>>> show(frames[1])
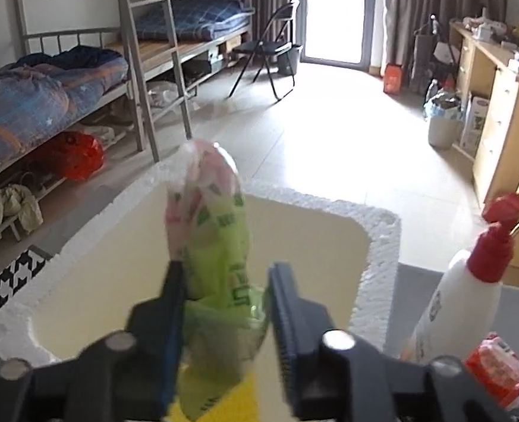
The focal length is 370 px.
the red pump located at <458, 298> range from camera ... 198 mm
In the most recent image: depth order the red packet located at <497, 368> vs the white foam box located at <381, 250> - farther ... the red packet
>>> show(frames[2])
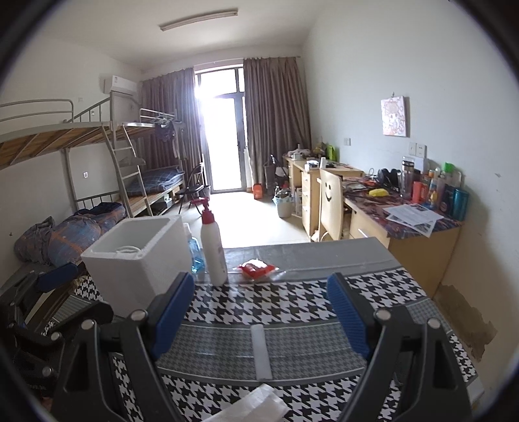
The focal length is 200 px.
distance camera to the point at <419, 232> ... 564 mm
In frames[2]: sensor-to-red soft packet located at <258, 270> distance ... 437 mm
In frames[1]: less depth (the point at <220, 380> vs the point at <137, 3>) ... the point at <220, 380>
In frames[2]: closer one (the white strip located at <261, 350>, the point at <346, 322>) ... the point at <346, 322>
